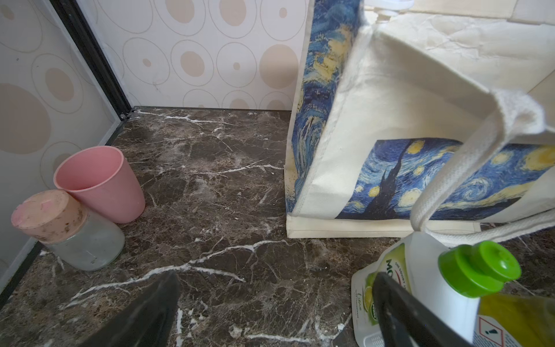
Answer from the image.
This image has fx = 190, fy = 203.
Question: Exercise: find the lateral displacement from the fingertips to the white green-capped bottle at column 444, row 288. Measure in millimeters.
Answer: 124 mm right

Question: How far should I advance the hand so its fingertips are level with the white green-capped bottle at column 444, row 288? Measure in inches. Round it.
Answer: 1 in

